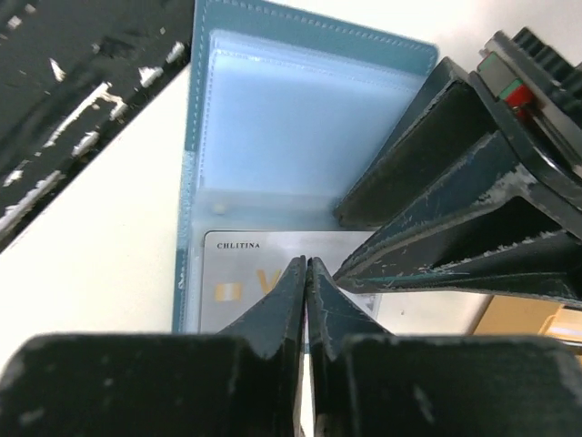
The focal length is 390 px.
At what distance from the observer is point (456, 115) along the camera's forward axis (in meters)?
0.143

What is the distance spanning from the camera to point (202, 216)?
0.166 m

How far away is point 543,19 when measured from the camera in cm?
18.9

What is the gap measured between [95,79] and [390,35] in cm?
11.8

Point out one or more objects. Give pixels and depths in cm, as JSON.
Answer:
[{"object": "grey credit card", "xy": [235, 273], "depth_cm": 17.1}]

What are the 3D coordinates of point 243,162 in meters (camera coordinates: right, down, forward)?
(-0.019, -0.023, 0.164)

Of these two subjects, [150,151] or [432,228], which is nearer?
[432,228]

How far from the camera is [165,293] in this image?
17.6 cm

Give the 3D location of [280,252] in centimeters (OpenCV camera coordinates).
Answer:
(-0.4, 1.5, 17.6)

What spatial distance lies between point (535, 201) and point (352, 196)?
0.083m

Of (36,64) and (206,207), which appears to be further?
(206,207)

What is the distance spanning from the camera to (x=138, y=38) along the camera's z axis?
0.457 feet

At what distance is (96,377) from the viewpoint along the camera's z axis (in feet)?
0.107

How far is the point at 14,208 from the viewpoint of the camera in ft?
0.479

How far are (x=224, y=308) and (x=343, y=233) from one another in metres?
0.064

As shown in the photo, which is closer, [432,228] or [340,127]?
[432,228]

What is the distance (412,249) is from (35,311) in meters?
0.149

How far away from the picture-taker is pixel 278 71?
158mm
